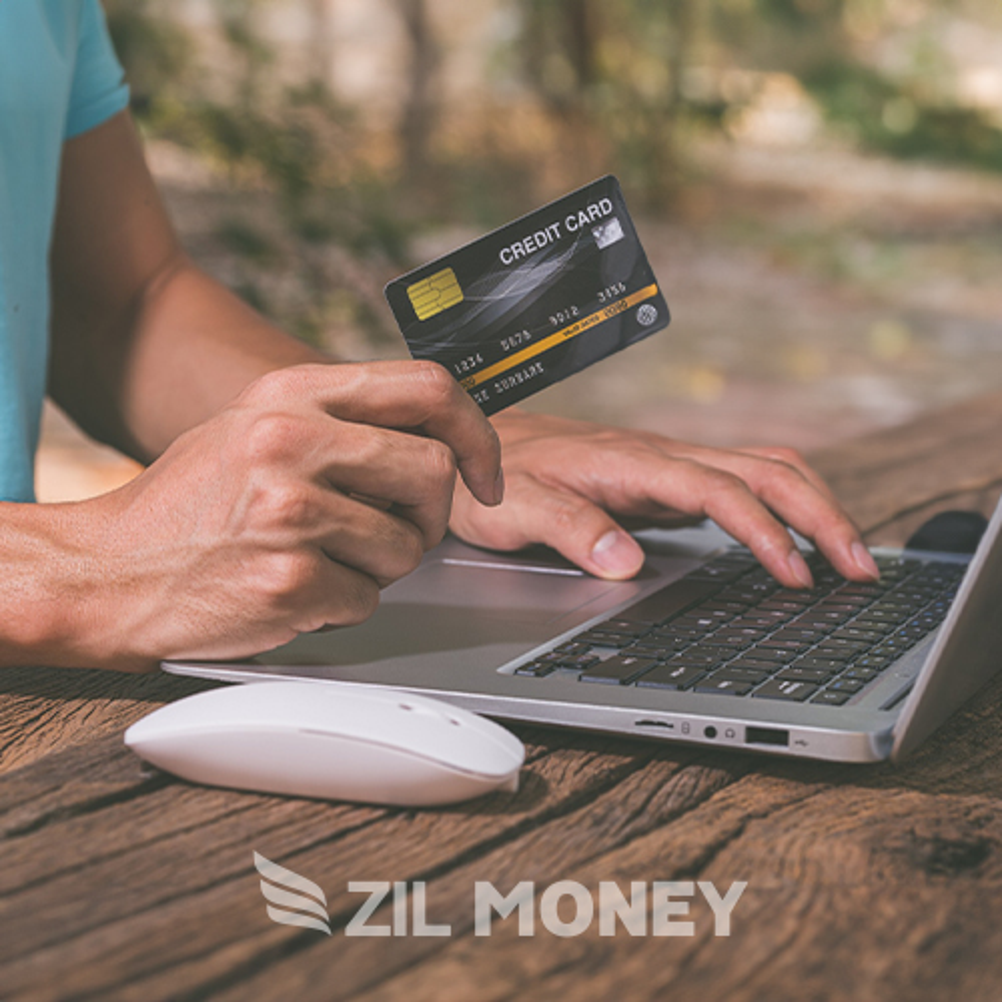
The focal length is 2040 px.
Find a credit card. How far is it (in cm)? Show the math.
Position in the image: (534, 297)
Edge pixels: (409, 347), (646, 255)
Size in pixels = sqrt((646 - 409)^2 + (347 - 255)^2) = 254 px
Real size: about 8.4 cm
Distance from the camera = focal length * real size / size in pixels = 2040 * 8.4 / 254 = 67.5 cm
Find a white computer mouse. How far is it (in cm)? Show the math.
Position in the image: (329, 742)
Edge pixels: (129, 730), (522, 758)
Size in pixels = sqrt((522 - 129)^2 + (758 - 730)^2) = 394 px
Real size: about 10.5 cm
Distance from the camera = focal length * real size / size in pixels = 2040 * 10.5 / 394 = 54.4 cm
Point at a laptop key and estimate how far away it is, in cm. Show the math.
Position in the image: (668, 602)
Edge pixels: (620, 620), (718, 582)
Size in pixels = sqrt((718 - 620)^2 + (620 - 582)^2) = 105 px
Real size: about 3.6 cm
Distance from the camera = focal length * real size / size in pixels = 2040 * 3.6 / 105 = 69.9 cm
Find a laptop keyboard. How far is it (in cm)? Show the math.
Position in the image: (764, 630)
Edge pixels: (516, 670), (948, 606)
Size in pixels = sqrt((948 - 516)^2 + (670 - 606)^2) = 437 px
Real size: about 14.2 cm
Distance from the camera = focal length * real size / size in pixels = 2040 * 14.2 / 437 = 66.3 cm
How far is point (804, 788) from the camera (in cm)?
56.6
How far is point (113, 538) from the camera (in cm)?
63.8
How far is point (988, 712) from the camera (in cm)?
62.8
